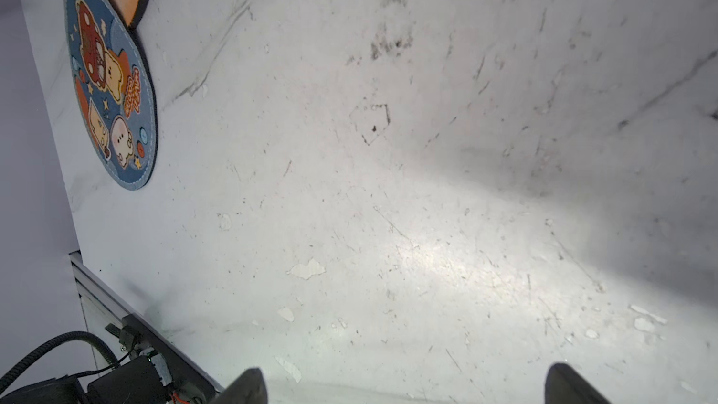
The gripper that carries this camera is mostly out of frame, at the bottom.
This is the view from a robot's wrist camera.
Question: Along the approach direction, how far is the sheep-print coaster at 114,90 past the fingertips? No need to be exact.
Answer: 25 centimetres

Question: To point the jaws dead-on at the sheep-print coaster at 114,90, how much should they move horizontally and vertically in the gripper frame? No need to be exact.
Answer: left: 28 centimetres, then up: 4 centimetres

